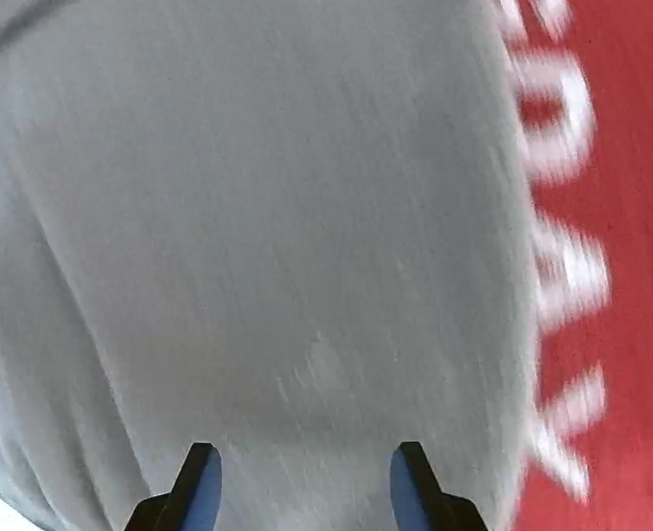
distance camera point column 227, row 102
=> About 5.7 in.
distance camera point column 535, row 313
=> About 4.7 in.
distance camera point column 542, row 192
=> About 4.6 in.
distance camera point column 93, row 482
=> About 7.5 in.
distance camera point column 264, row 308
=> About 5.4 in.
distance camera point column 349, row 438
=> About 5.1 in.
